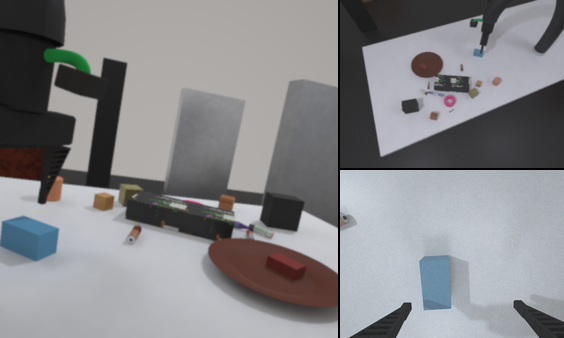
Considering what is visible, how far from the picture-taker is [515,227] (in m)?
0.199

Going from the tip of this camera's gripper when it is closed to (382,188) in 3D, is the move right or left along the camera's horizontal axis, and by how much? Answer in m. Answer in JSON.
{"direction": "left", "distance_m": 0.101}

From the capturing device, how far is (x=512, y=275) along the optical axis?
0.686ft

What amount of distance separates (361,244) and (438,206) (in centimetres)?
11.7

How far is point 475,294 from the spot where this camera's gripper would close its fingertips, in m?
0.059

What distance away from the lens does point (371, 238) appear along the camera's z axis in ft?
0.652

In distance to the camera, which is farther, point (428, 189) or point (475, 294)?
point (475, 294)

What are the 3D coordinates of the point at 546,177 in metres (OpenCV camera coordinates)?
(0.121, -0.099, 0.189)

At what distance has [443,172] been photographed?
0.612 ft

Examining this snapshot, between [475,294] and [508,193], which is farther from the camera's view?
[475,294]

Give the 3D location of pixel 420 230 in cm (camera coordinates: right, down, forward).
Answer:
(-4.3, -3.1, 19.8)

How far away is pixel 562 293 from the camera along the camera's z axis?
21.5 cm

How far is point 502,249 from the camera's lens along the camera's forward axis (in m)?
0.203

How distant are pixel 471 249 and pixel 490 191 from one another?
80mm

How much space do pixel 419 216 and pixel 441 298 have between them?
10.8cm

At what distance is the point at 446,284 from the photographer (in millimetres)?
175

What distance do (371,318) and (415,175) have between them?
21.2cm

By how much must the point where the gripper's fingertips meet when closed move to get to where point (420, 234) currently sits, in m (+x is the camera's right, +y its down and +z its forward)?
(-0.054, -0.081, 0.040)

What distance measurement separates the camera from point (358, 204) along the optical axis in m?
0.192

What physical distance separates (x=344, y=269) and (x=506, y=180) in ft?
0.815

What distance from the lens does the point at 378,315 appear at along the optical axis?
216mm

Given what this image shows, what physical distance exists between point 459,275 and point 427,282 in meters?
0.052

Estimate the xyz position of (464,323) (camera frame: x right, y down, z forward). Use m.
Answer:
(0.019, 0.104, 0.220)
